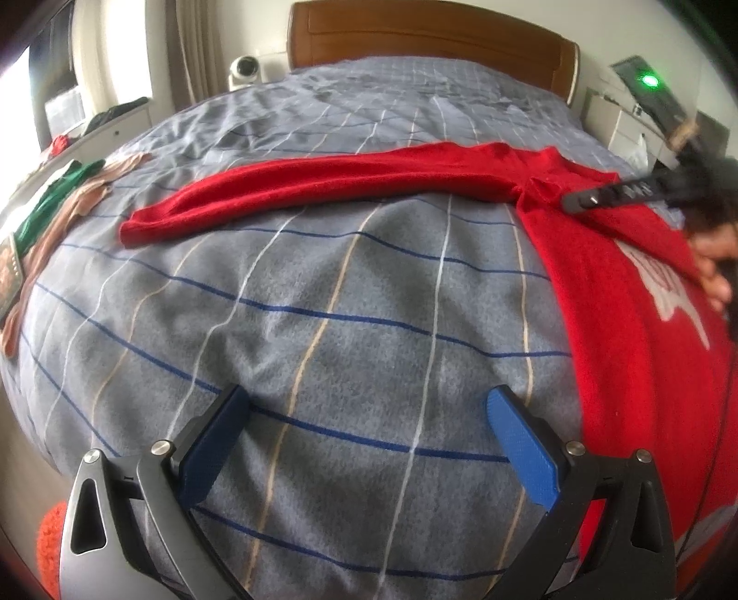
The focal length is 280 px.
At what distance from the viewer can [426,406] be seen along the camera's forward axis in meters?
0.10

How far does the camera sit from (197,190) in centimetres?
18.4

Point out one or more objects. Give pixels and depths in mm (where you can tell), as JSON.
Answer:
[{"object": "wooden headboard", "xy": [428, 36]}, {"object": "white nightstand", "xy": [618, 120]}, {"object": "red sweater", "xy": [622, 323]}, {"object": "grey checked bedspread", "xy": [322, 300], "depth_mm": 126}]

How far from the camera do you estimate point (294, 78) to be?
87.4cm

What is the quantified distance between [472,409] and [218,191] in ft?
0.72

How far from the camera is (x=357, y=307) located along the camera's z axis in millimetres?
124

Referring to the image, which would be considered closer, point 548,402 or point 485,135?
point 548,402

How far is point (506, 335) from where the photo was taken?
0.12m

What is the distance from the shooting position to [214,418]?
0.08 metres

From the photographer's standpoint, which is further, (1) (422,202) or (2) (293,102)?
(2) (293,102)

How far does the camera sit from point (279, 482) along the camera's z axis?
82 millimetres

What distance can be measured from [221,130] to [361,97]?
336 millimetres

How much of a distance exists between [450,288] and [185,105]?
2322 millimetres

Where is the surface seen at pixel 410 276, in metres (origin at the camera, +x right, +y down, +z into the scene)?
(0.021, -0.015, 0.138)

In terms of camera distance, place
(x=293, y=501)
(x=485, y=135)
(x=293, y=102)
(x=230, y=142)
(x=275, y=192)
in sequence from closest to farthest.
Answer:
(x=293, y=501)
(x=275, y=192)
(x=230, y=142)
(x=485, y=135)
(x=293, y=102)

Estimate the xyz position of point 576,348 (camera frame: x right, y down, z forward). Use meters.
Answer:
(0.102, 0.020, 0.110)

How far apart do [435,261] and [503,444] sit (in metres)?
0.10

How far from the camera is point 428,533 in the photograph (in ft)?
0.24
